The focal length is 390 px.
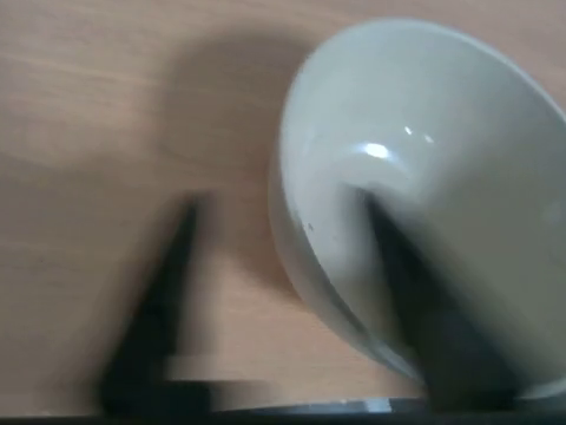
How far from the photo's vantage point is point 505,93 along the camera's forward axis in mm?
190

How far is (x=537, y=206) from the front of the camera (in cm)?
20.2

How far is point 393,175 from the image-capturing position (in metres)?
0.212

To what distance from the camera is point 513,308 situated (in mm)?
199

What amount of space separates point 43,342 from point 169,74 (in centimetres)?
12.7

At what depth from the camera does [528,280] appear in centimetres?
20.3

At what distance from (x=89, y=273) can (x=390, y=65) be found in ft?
0.521

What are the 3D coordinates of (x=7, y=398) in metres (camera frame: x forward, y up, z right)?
(0.137, -0.071, -0.105)

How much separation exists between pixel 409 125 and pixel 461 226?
6.2cm

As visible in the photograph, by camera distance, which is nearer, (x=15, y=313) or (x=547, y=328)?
(x=15, y=313)

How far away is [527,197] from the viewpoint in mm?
203

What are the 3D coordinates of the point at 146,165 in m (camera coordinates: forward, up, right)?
(0.167, 0.021, -0.060)

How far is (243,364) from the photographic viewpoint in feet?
0.559

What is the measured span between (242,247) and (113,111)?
0.083 metres

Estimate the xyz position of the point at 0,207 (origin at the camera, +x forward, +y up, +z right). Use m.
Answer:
(0.139, 0.002, -0.109)

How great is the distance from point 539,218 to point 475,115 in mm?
61

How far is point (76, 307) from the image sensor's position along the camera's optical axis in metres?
0.149

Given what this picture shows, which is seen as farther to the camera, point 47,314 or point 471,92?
point 471,92

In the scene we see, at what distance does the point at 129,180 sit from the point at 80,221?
0.026 metres

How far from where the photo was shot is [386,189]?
0.210 metres
